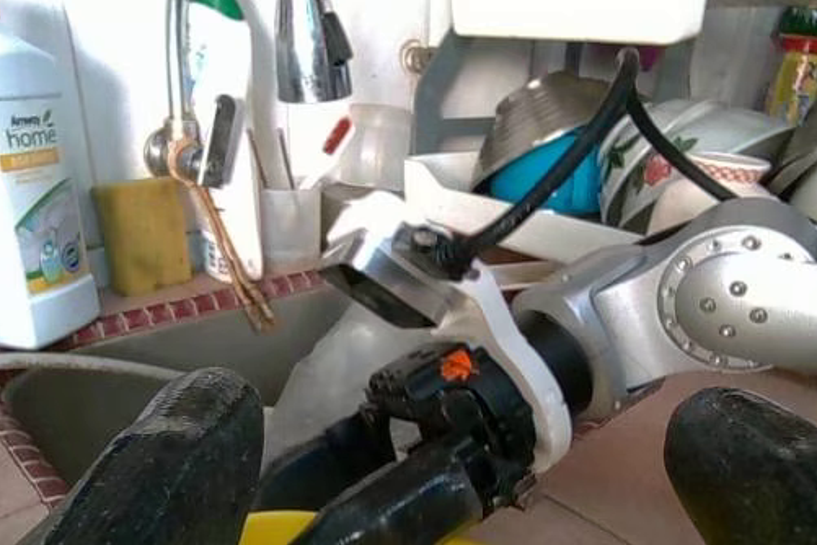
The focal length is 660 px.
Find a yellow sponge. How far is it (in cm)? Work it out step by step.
Pixel: (141, 211)
Endpoints: (133, 181), (156, 288)
Size in the image = sqrt((156 - 133)^2 + (288 - 181)^2) = 109 px
Actual size ≈ 9.0 cm
Depth = focal length * actual size / size in the image = 660 * 9.0 / 109 = 54.5 cm
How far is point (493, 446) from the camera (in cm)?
22.0
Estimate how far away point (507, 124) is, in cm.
66.4
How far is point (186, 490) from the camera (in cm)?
7.1
